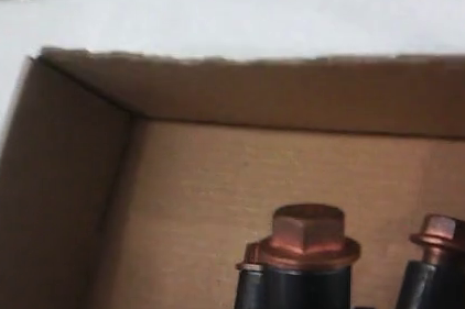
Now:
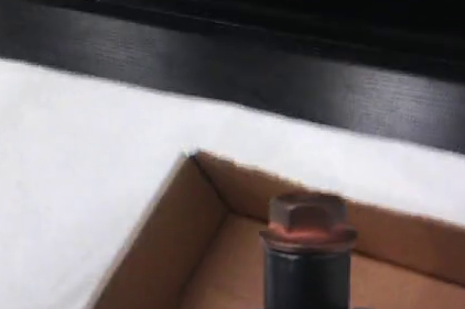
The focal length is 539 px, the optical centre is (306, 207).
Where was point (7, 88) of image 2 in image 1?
out of view
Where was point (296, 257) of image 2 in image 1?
moved
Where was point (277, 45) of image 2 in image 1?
out of view
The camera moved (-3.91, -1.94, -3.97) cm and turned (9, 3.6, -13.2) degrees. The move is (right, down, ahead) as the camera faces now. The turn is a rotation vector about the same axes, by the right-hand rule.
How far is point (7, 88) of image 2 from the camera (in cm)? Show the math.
Same point in image 1: out of view, so can't triangulate
Depth ≈ 34.6 cm
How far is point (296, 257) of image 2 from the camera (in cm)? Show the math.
Same point in image 1: it moved, so can't triangulate
Depth ≈ 10.4 cm
